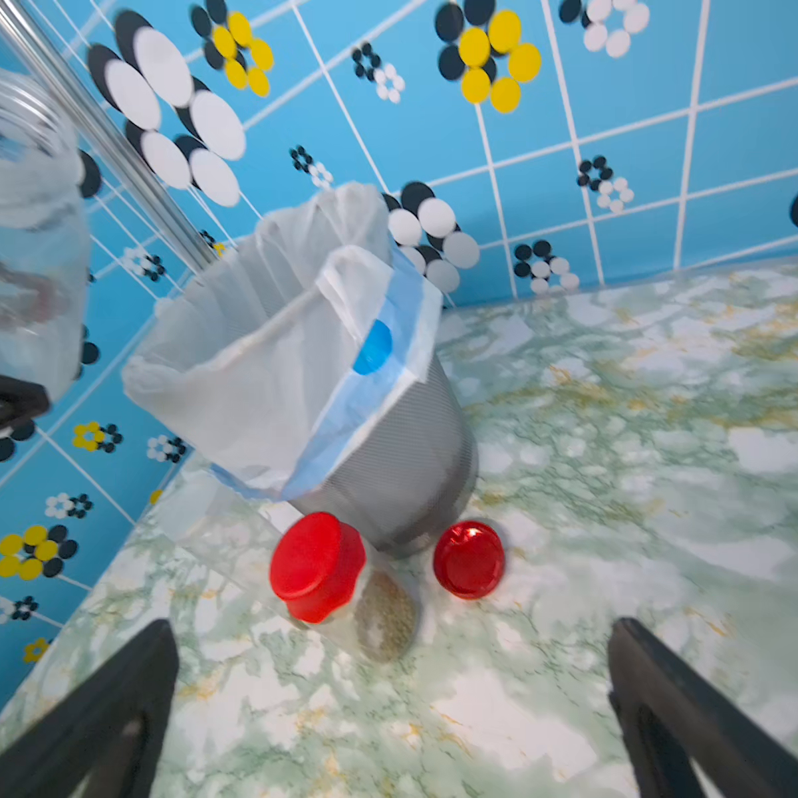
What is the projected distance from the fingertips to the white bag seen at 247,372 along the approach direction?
roughly 0.185 metres
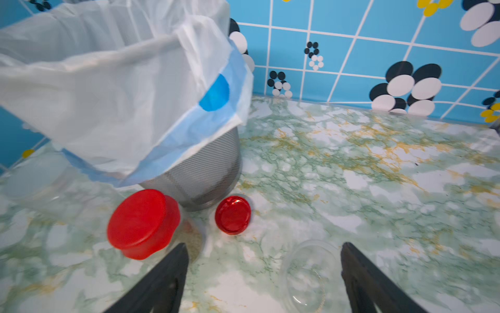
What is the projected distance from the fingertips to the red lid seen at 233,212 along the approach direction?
roughly 0.182 metres
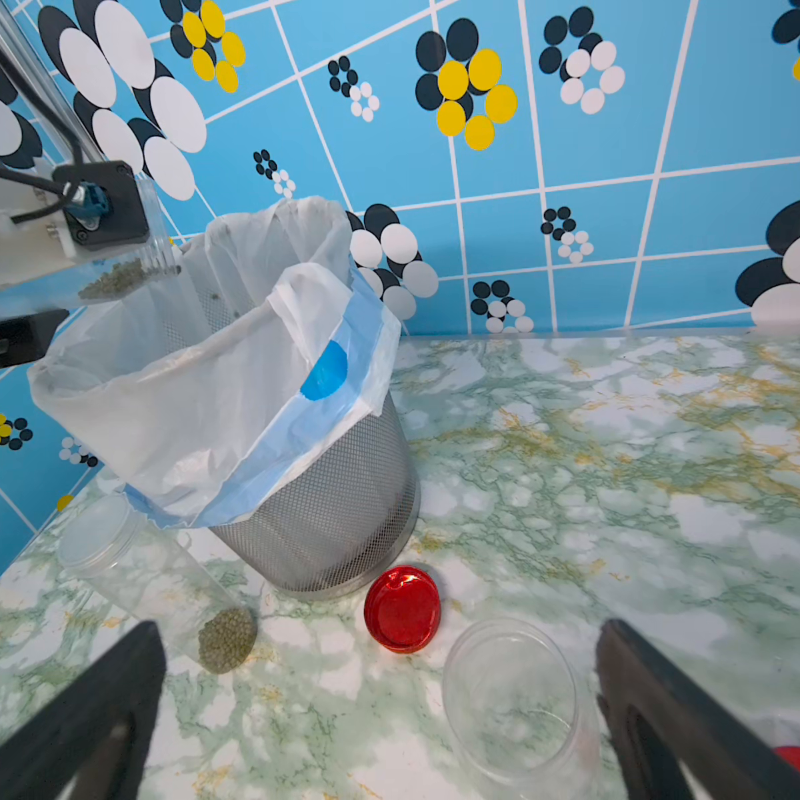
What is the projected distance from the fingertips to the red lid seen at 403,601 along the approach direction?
roughly 0.205 metres
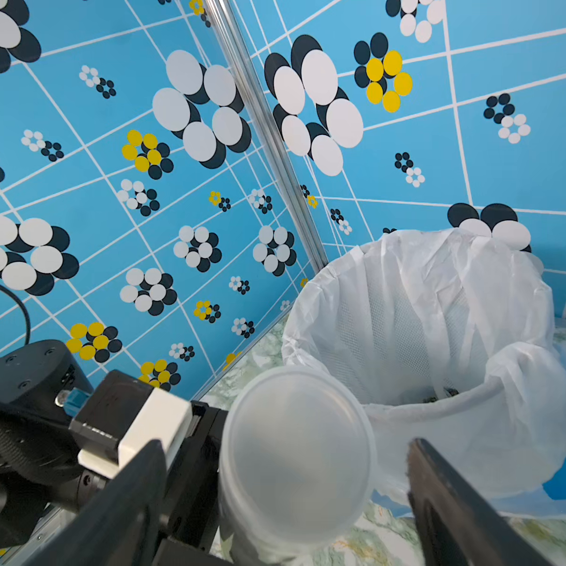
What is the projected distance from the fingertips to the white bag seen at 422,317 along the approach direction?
roughly 0.294 metres
